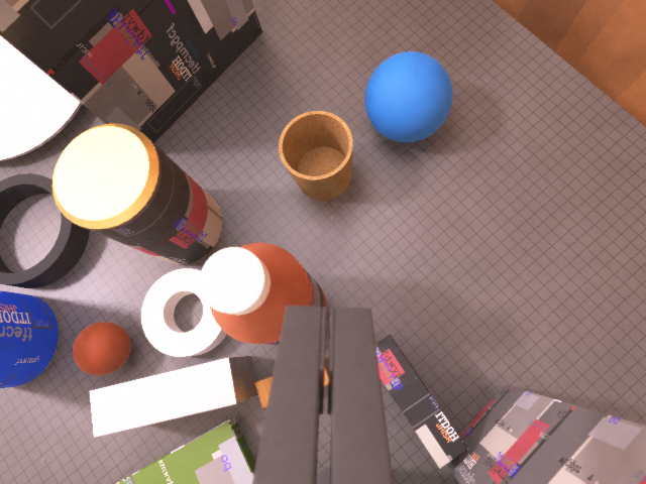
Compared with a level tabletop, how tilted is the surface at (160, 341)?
0°

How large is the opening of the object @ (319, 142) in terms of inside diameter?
0.048 m

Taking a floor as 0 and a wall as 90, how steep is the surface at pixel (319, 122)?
87°

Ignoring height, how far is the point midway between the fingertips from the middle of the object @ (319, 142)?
0.139 m

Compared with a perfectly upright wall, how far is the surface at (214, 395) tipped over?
90°

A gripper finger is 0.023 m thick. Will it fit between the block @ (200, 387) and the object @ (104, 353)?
no

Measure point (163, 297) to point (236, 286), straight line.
0.168 m

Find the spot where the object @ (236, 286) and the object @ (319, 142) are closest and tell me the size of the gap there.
0.059 m

